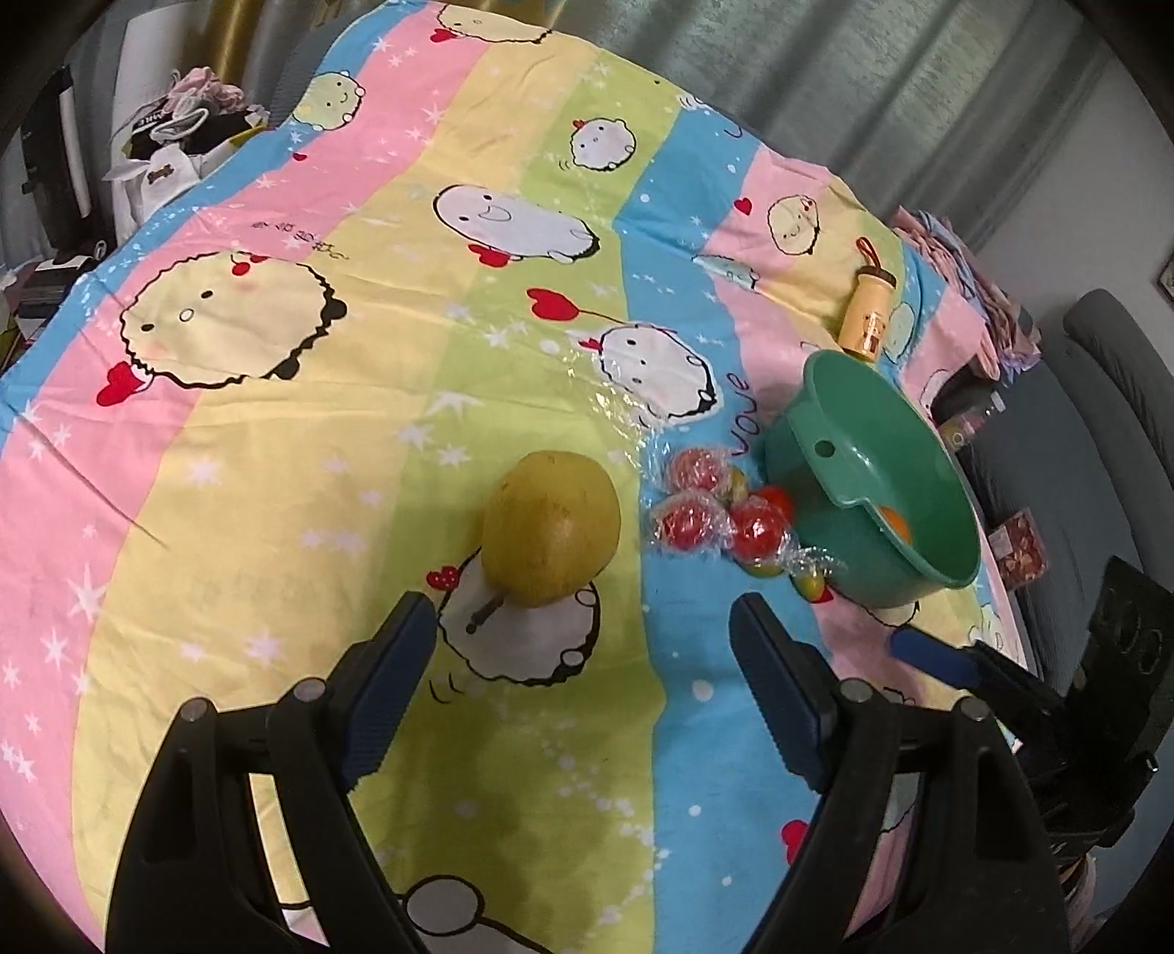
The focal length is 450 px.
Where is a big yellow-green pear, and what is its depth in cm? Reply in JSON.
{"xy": [551, 540], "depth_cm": 16.0}
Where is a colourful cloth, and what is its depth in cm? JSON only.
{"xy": [221, 456], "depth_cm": 15.4}
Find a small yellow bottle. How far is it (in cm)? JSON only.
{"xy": [870, 316], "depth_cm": 51.8}
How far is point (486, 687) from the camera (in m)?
0.151
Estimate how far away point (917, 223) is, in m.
0.619
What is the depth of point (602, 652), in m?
0.182
